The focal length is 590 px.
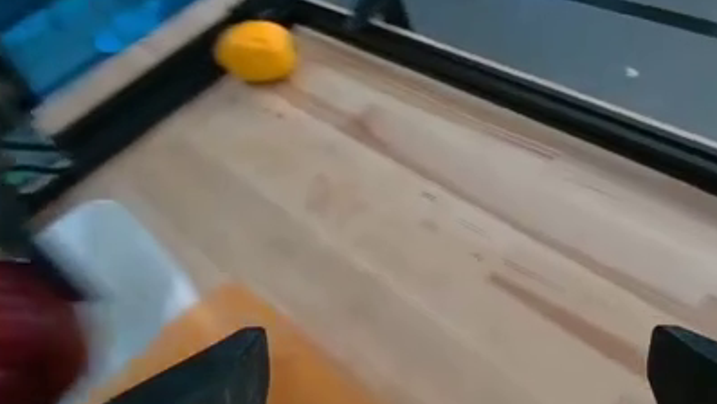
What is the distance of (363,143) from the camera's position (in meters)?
0.515

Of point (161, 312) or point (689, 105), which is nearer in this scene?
point (161, 312)

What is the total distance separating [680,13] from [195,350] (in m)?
1.987

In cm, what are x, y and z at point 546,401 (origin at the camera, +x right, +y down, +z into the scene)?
(10.6, 11.2, 31.3)

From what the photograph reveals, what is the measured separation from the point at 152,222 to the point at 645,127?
16.20 inches

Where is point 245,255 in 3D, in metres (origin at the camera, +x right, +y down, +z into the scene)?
(-0.087, 0.042, 0.469)

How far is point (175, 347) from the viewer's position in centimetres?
35.2

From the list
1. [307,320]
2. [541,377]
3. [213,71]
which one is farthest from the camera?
[213,71]

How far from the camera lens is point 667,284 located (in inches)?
13.22

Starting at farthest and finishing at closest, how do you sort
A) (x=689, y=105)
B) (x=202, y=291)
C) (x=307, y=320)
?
(x=689, y=105)
(x=202, y=291)
(x=307, y=320)

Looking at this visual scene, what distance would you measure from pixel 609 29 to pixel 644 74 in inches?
10.53

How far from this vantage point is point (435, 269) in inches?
15.75

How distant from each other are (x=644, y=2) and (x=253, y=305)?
200.8 centimetres

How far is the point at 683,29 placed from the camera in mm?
1774

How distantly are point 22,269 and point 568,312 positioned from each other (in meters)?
0.281

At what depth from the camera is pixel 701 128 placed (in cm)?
148.8

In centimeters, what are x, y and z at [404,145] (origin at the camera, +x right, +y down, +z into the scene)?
(4.0, -4.7, 49.6)

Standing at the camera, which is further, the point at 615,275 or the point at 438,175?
the point at 438,175

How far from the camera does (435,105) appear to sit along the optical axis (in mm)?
518

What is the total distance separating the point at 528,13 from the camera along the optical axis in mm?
2087

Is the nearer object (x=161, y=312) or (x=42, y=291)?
(x=42, y=291)

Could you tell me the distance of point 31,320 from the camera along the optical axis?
0.199 m

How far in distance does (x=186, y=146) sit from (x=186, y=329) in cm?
28.2
